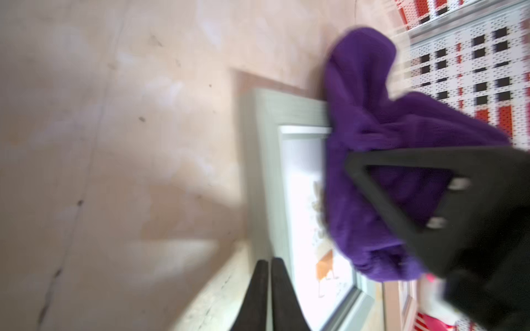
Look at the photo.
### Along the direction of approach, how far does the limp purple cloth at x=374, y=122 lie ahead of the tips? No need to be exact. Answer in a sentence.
For the fingertips to be even with the limp purple cloth at x=374, y=122, the arm must advance 6 centimetres.

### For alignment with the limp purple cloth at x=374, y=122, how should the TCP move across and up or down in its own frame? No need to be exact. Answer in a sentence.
To line the gripper up with the limp purple cloth at x=374, y=122 in its own frame, it should move 7 centimetres right and 5 centimetres up.

